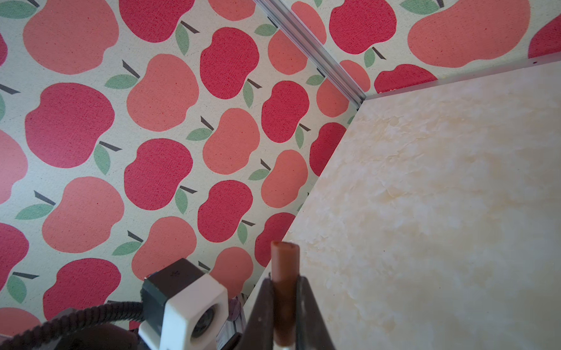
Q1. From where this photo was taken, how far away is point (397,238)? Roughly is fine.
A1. Around 363 mm.

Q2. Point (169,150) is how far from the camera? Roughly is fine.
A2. The depth is 564 mm.

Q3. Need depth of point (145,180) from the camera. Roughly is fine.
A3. That's 557 mm.

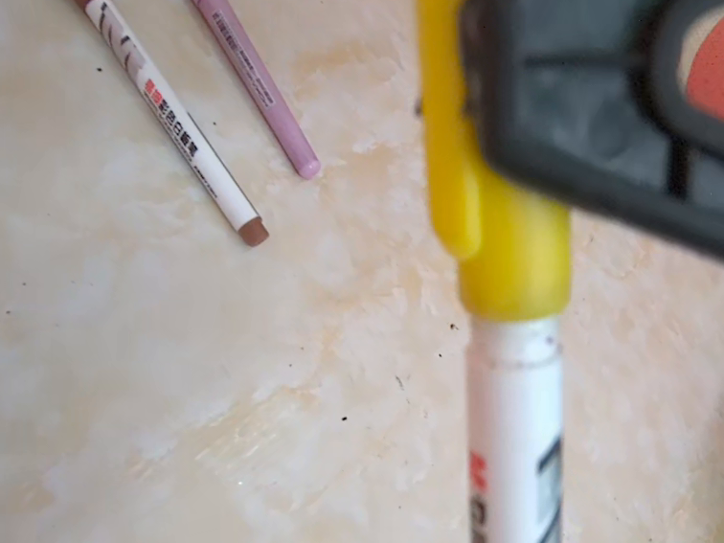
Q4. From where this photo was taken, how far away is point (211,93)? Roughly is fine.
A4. Around 301 mm.

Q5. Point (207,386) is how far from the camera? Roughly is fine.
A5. The depth is 249 mm.

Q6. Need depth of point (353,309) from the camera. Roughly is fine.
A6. That's 293 mm.

